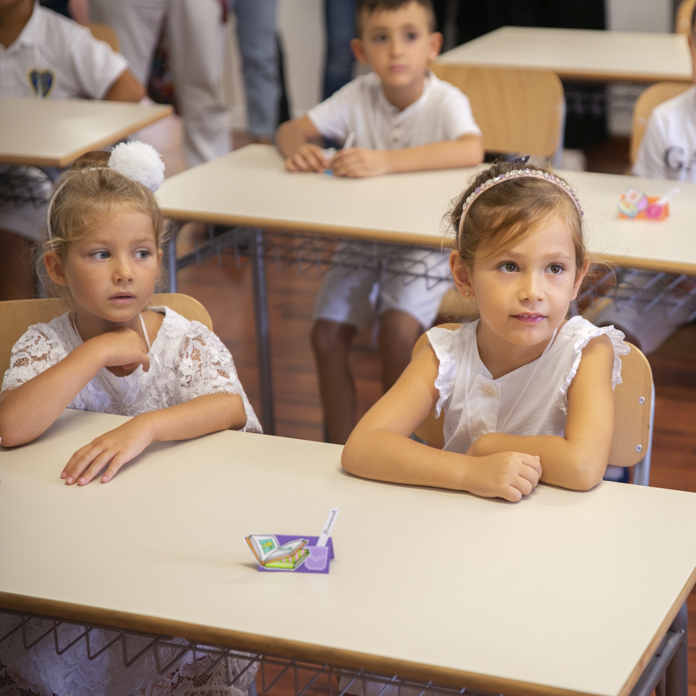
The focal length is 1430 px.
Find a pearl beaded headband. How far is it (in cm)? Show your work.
Pixel: (512, 177)
Edge pixels: (466, 197), (563, 181)
Span in the image = sqrt((563 - 466)**2 + (197 - 181)**2) = 98 px
Physical span ~ 11.5 cm
Distance from the camera = focal length * physical span / span in the image = 1430 * 11.5 / 98 = 167.8 cm
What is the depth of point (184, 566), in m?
1.38
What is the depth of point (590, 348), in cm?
162.8
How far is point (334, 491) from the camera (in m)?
1.50
